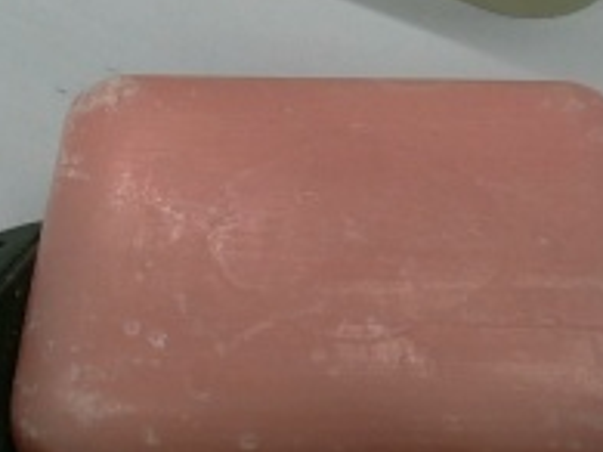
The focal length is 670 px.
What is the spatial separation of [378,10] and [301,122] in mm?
67

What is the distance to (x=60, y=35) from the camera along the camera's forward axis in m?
0.130

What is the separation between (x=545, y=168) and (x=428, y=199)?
14 mm

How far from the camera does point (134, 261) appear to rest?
0.226ft

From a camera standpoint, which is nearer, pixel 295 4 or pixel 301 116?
pixel 301 116

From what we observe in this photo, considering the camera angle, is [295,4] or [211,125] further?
[295,4]

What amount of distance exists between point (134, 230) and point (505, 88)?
46 mm

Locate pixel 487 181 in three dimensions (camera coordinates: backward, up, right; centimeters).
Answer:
(-7.4, 0.5, 2.0)

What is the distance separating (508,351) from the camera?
66mm

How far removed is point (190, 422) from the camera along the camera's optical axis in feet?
0.204

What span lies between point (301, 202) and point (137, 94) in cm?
2.4

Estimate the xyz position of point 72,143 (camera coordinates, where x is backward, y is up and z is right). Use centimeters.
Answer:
(-7.7, 1.0, -2.7)

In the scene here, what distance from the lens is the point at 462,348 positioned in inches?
2.58

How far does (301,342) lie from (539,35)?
0.314ft

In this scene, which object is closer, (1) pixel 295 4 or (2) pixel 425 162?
(2) pixel 425 162

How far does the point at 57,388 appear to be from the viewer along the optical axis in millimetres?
63

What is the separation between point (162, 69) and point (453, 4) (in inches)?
2.34

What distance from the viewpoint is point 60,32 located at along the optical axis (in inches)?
5.16

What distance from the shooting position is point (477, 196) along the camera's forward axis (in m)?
0.073

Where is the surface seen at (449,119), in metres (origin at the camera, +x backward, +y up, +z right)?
(-0.078, 0.012, 0.017)

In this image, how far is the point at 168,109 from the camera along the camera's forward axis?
0.256 ft
